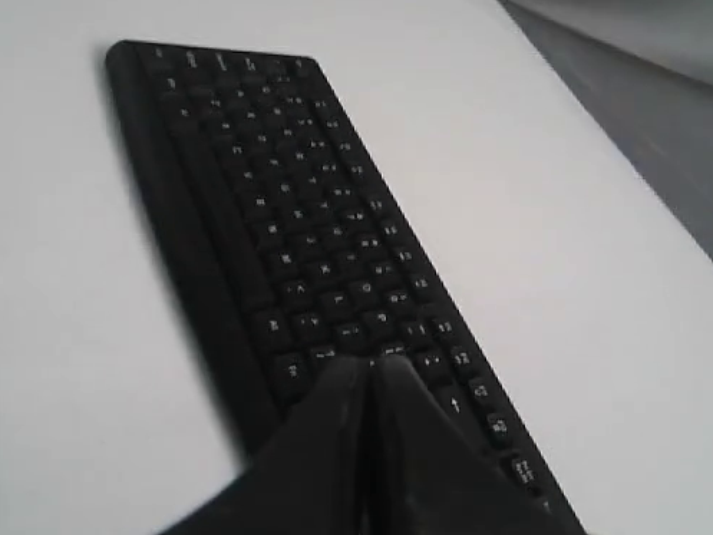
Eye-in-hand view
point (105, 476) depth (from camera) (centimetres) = 27.3
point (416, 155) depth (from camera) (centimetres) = 50.3
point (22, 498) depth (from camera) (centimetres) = 25.6
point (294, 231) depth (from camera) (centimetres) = 36.8
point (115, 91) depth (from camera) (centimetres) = 38.9
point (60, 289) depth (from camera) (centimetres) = 31.2
